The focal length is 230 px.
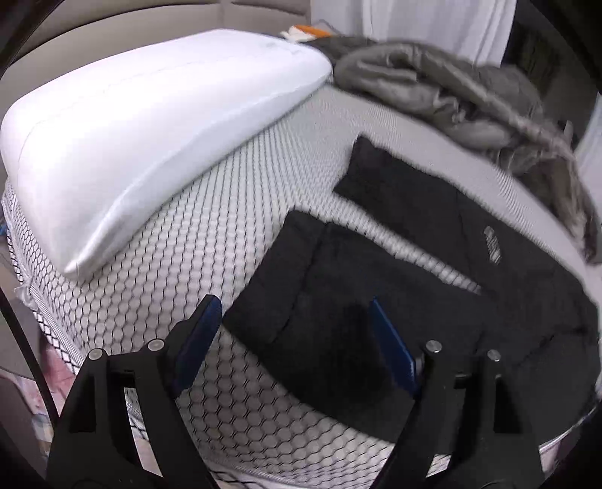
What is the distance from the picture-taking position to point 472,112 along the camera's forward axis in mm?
447

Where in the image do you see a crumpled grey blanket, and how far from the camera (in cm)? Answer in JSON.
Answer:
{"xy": [470, 102], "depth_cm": 42.3}

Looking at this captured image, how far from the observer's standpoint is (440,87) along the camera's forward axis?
1.453 ft

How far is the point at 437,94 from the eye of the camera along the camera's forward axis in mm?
461

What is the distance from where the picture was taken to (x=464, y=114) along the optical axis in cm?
46.1

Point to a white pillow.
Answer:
(151, 128)

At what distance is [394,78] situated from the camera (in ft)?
1.608

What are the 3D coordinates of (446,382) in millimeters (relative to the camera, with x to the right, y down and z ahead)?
(48, 46, 53)

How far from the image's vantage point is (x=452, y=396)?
0.046 m

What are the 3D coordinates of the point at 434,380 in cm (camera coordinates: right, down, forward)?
(4.5, 4.6, 5.5)

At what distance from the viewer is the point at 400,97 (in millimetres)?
523

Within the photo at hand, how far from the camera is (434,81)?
0.435 meters

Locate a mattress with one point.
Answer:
(211, 233)
